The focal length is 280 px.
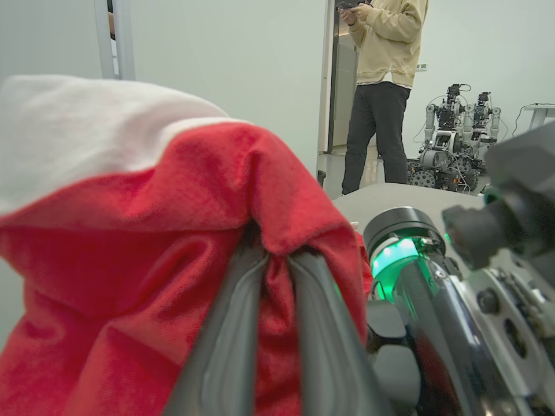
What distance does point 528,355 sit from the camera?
8.1 centimetres

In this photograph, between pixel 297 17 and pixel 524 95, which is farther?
pixel 524 95

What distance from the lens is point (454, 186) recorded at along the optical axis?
2511mm

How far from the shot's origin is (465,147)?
2.620 meters

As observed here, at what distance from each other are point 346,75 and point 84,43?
4329 mm

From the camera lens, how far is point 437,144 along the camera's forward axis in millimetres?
2659

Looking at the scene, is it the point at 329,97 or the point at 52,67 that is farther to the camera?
the point at 329,97

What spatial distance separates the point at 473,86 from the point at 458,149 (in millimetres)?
1063

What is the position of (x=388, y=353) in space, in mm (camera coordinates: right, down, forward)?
(41, 54, 107)

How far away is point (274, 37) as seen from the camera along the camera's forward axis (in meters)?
1.066

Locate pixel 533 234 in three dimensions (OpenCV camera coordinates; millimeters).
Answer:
(62, 7, 69)

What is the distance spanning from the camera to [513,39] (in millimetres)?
2795

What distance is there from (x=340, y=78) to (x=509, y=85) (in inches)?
81.45

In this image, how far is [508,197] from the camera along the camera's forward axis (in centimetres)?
7.4

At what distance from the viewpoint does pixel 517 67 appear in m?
2.839

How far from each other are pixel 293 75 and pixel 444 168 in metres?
1.949

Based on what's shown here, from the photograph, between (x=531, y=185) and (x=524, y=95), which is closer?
(x=531, y=185)

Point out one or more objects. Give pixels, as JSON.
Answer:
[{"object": "person", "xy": [384, 87]}]
